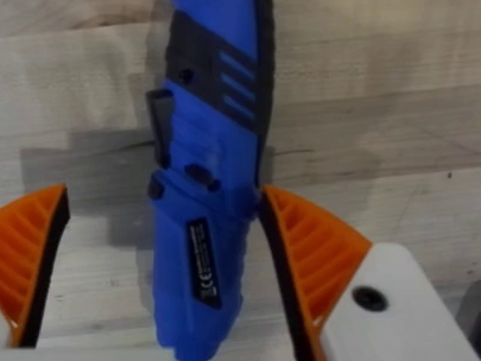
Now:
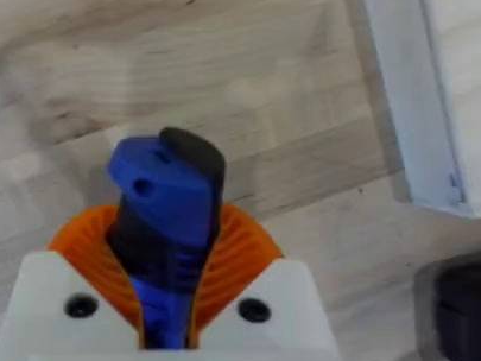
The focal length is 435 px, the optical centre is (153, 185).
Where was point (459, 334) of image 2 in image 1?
out of view
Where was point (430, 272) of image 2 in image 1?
out of view
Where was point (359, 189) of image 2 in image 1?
[449, 173]
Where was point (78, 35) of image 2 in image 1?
out of view
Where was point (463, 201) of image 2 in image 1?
out of view
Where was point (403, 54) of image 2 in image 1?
out of view
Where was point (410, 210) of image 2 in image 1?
out of view
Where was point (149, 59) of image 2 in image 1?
out of view
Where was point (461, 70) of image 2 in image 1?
out of view
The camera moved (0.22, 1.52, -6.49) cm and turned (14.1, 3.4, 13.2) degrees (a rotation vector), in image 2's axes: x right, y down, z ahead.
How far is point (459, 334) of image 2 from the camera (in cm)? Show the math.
Same point in image 1: out of view, so can't triangulate
Depth by eye ~ 31.3 cm
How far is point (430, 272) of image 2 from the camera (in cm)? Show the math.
Same point in image 1: out of view, so can't triangulate
Depth by eye ~ 33.8 cm
